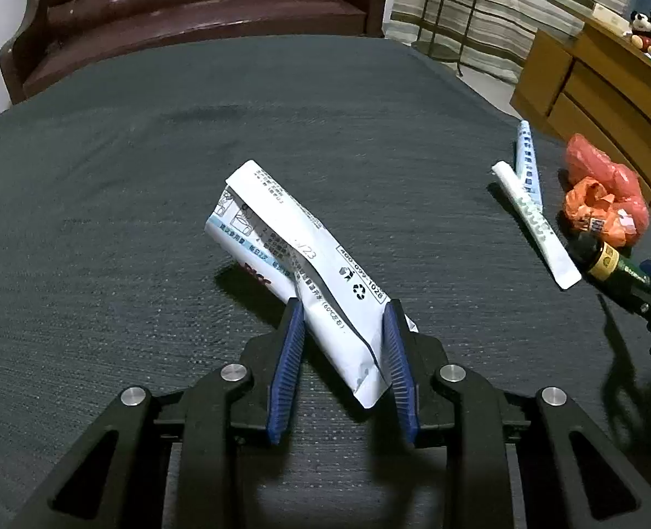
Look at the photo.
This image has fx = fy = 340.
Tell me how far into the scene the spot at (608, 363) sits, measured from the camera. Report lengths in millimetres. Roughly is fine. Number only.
140
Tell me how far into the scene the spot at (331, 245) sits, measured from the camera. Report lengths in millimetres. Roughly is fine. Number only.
126
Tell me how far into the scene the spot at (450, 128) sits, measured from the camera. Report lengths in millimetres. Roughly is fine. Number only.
252
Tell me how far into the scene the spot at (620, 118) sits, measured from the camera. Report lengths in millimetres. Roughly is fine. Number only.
822
